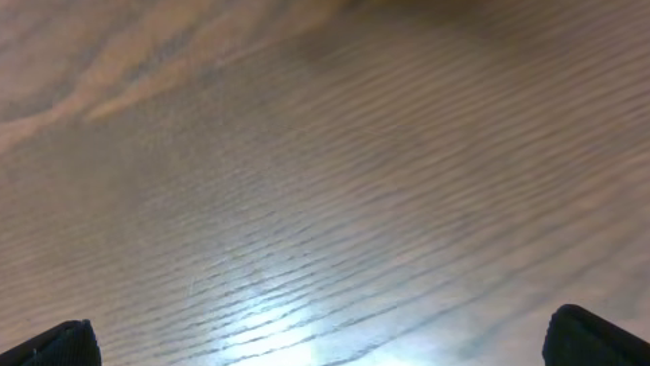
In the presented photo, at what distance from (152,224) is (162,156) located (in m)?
0.04

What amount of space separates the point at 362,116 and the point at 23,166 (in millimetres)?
187

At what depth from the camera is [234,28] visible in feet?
0.70

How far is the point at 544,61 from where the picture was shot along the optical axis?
0.20 meters

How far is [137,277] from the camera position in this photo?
0.767 ft

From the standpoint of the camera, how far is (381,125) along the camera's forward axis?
211mm

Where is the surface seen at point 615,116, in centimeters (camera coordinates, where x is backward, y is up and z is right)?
(-20.0, 3.0, 13.0)

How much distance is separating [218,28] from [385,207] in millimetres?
120

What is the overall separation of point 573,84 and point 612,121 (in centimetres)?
2.4

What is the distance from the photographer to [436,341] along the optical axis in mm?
220

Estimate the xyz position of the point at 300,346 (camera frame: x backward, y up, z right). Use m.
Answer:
(-0.228, -0.087, -0.013)

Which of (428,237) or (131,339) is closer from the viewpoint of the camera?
(428,237)

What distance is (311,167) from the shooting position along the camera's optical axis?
0.22 m

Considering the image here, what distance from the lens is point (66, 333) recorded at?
0.248 feet

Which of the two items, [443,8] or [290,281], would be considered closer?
[443,8]

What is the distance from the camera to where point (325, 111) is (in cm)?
21.3

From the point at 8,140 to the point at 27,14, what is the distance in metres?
0.07

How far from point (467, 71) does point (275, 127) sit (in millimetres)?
94

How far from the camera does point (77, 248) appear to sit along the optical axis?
0.23 m

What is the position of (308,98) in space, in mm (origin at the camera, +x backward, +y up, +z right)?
(-213, 41, -8)

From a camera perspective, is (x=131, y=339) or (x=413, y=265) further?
(x=131, y=339)
